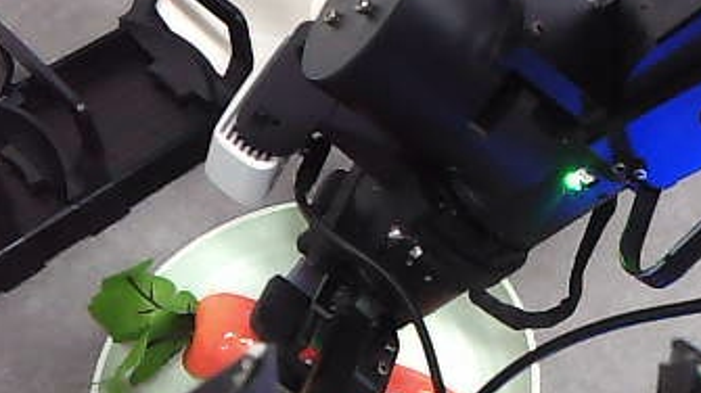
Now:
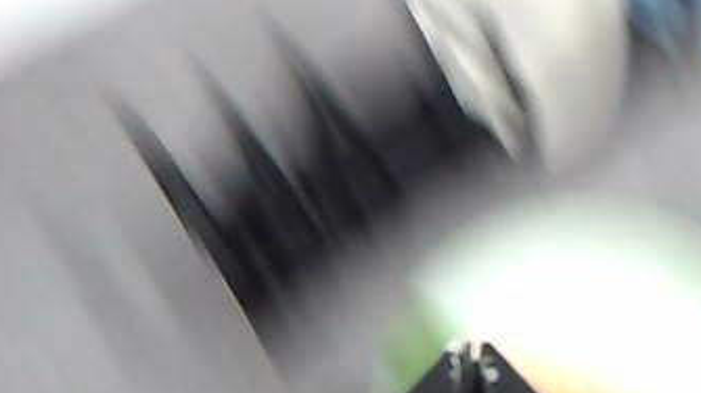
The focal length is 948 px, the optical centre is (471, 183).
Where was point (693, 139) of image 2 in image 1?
hidden
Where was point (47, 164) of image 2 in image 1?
out of view
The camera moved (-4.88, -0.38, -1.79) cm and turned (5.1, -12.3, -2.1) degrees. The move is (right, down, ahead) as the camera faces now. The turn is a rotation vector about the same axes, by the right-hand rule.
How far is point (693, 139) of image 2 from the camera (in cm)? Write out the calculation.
In image 1: hidden, so can't triangulate
Depth ≈ 63.5 cm
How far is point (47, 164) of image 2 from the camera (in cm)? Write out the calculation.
In image 1: out of view, so can't triangulate
Depth ≈ 71.1 cm
